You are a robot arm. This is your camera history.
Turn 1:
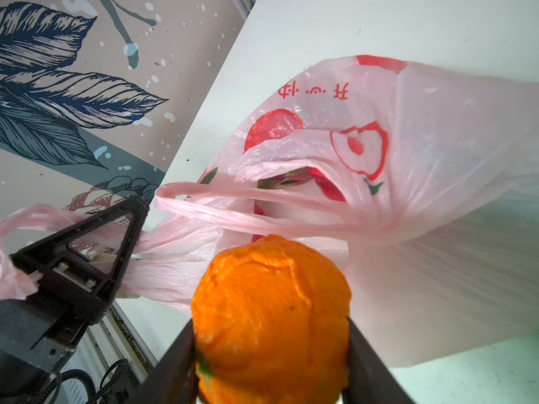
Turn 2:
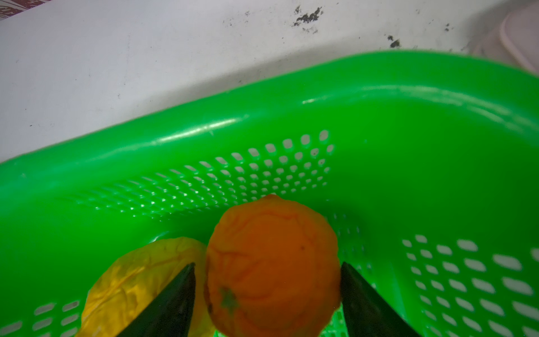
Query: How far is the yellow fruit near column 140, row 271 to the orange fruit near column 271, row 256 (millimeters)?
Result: 67
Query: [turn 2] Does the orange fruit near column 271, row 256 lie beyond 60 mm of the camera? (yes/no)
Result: yes
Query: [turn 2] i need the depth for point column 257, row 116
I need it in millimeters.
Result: 67
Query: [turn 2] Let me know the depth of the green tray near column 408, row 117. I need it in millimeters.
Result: 63
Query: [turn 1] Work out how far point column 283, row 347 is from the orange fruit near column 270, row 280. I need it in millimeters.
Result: 19
